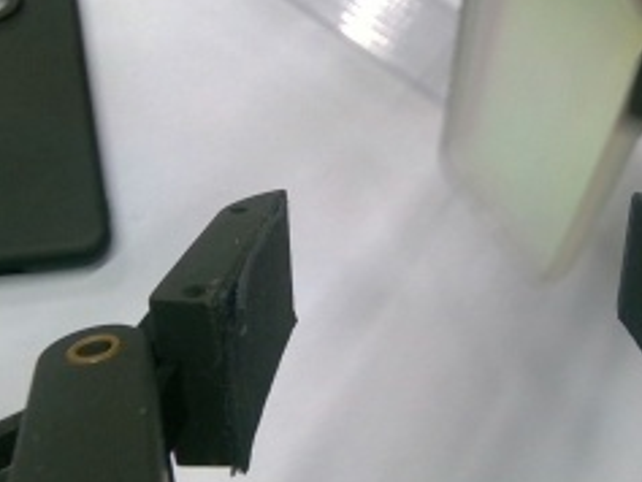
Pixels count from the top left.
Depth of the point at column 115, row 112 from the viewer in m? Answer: 0.274
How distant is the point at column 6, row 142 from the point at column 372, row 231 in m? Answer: 0.153
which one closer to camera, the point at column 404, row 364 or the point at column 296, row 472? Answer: point at column 296, row 472
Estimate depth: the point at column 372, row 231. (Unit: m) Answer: 0.280
